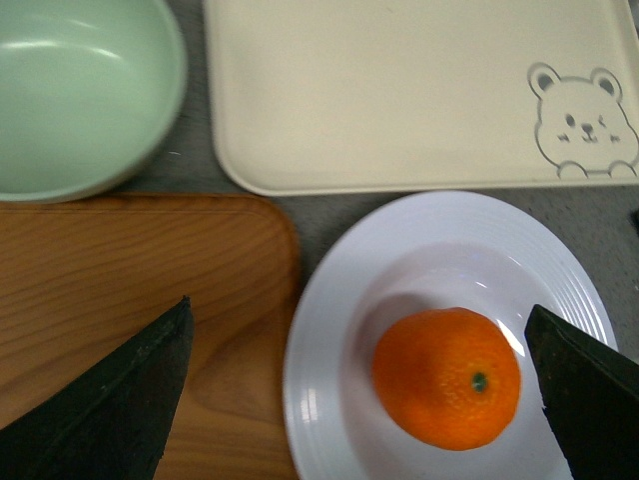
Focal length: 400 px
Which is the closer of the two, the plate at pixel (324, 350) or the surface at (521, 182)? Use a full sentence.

When the plate at pixel (324, 350) and the surface at (521, 182) are compared by distance to the camera, the closer is the plate at pixel (324, 350).

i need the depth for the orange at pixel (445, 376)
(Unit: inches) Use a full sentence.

The depth of the orange at pixel (445, 376) is 7.1in.

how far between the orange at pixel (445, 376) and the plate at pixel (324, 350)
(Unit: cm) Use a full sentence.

Taking depth into account, the orange at pixel (445, 376) and the plate at pixel (324, 350) are 6.2cm apart.

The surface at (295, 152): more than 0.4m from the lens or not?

no

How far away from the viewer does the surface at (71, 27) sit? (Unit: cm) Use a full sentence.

From the lens, the surface at (71, 27) is about 21.8cm away.

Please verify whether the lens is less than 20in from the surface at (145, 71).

yes

